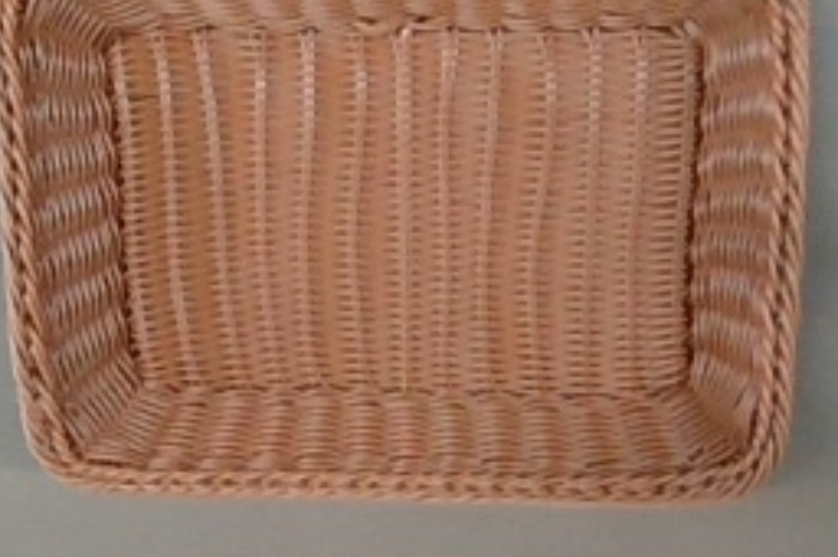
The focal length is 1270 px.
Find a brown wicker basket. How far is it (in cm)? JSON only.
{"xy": [384, 211], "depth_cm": 60.1}
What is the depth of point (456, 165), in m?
0.595
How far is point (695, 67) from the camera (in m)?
0.580
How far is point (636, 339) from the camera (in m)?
0.610
